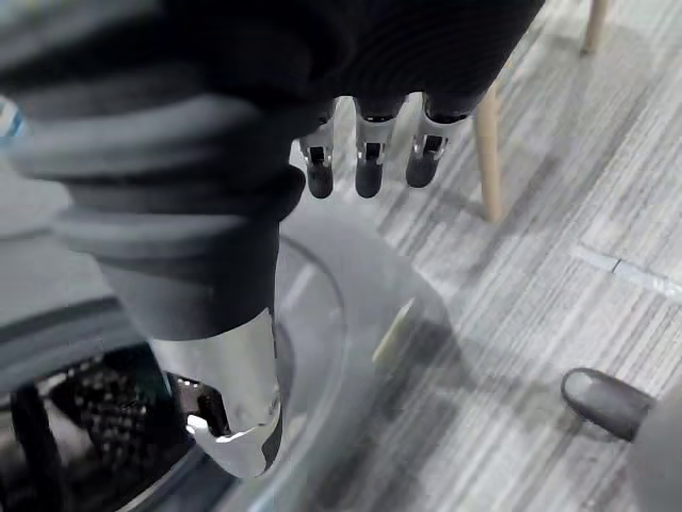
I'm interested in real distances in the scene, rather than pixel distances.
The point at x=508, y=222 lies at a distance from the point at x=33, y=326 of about 644 millimetres.
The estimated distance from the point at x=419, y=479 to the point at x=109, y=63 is 653 millimetres.
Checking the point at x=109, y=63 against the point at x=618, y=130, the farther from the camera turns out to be the point at x=618, y=130.
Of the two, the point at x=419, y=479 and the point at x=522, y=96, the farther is the point at x=522, y=96.
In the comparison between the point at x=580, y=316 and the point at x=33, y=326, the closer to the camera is the point at x=33, y=326.
